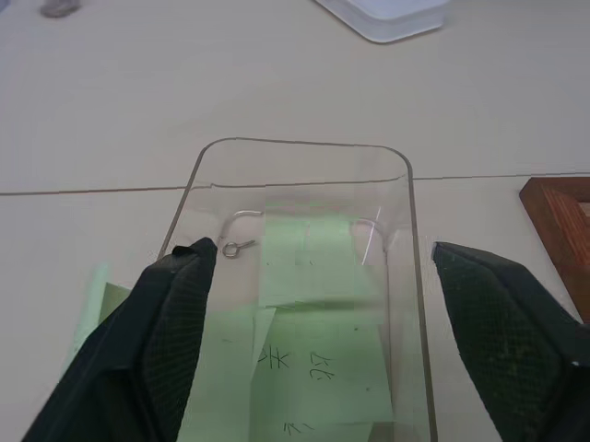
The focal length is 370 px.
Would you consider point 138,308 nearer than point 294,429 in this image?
Yes

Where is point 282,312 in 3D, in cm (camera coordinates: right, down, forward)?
(-0.6, 4.2, 17.4)

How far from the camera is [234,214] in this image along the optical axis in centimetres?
22.1

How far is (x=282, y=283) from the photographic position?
188 mm

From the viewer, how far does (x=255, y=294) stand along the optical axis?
0.597 feet

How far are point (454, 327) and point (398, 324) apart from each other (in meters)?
0.090

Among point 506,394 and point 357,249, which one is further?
point 357,249

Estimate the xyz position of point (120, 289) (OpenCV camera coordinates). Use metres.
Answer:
(-0.069, 0.025, 0.141)

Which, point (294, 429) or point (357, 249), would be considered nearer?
point (294, 429)

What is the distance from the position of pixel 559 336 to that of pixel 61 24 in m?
0.527

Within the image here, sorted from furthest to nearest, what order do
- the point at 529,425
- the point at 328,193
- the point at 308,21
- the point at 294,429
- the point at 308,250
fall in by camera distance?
the point at 308,21
the point at 328,193
the point at 308,250
the point at 294,429
the point at 529,425

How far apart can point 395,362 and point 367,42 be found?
30.7cm

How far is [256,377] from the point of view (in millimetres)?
152

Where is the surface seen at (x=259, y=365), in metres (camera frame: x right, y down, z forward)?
(-0.016, 0.061, 0.156)

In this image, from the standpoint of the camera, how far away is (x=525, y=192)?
0.711ft

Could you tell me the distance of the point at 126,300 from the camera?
6.7cm

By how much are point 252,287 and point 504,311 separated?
13.3 cm

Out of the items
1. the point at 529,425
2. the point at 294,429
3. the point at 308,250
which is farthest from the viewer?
the point at 308,250

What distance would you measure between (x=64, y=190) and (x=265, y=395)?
0.193m

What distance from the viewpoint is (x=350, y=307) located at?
0.595 feet

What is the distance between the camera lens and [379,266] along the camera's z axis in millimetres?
198

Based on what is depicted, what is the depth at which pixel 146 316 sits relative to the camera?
0.063m

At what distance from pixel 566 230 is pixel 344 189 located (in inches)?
4.91
